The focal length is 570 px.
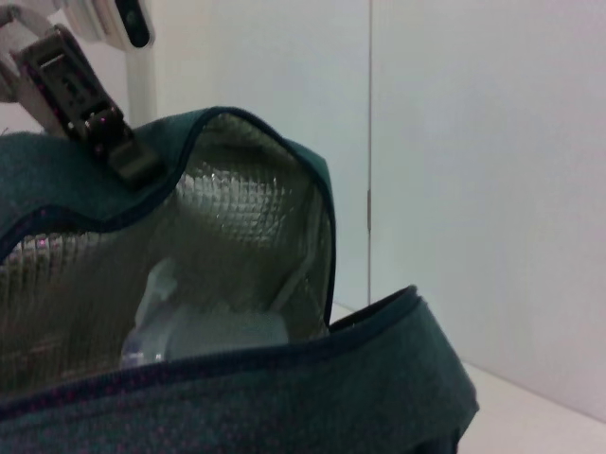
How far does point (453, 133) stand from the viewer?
0.502m

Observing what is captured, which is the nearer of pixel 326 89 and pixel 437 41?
pixel 437 41

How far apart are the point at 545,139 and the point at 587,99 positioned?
42 mm

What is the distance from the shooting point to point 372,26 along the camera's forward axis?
0.563m

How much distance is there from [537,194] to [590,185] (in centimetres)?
4.2

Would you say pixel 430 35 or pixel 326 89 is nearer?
pixel 430 35

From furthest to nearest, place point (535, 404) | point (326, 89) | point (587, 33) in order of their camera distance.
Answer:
1. point (326, 89)
2. point (535, 404)
3. point (587, 33)

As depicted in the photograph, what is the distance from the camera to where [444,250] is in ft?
1.746

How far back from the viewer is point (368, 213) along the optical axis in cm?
61.0

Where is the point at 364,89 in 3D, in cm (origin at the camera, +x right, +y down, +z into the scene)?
(5.6, -14.3, 58.4)

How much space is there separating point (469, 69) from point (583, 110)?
10.6 centimetres

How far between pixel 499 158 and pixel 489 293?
11.8cm

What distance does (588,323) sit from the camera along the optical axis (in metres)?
0.431

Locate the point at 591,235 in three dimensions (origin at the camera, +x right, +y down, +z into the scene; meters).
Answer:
(0.203, 0.005, 0.417)

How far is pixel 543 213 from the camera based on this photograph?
44.5 cm

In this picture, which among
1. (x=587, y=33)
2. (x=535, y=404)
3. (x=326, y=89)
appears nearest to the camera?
(x=587, y=33)

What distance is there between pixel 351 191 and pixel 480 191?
0.168 metres

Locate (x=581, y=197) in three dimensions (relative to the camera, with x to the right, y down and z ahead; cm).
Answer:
(19.7, -2.3, 41.8)

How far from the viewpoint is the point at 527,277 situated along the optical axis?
467 mm

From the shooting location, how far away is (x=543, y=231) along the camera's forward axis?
1.467 ft

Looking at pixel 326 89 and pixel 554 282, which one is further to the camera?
pixel 326 89

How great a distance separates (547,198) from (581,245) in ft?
0.141

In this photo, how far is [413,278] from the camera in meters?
0.579
